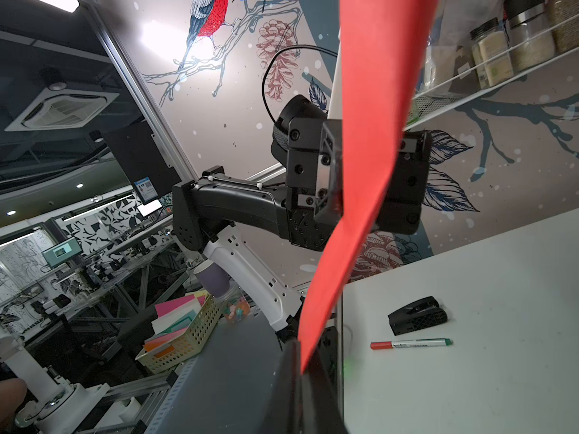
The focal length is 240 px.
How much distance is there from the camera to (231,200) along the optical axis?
0.34 meters

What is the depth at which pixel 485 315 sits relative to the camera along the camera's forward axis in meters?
0.43

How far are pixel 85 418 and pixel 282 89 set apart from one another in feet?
3.45

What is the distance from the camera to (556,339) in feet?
1.14

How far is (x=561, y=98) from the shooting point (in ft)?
1.73

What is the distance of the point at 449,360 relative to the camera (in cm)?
39.9

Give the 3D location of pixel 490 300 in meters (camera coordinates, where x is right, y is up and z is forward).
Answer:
(0.385, -0.148, 0.451)

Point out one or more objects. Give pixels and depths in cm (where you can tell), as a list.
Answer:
- red-capped marker (410, 343): 45.2 cm
- paper (363, 168)

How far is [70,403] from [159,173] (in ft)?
2.25

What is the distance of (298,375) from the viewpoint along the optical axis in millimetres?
77

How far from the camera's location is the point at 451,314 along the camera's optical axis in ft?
1.53

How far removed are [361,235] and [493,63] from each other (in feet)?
1.97

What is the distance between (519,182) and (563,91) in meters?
0.20

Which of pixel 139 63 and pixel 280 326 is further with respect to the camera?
pixel 139 63

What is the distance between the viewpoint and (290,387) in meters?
0.07

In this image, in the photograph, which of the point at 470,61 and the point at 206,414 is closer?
the point at 470,61

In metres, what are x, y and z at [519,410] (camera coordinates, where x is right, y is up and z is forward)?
(0.299, -0.235, 0.307)

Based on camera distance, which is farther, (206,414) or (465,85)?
(206,414)
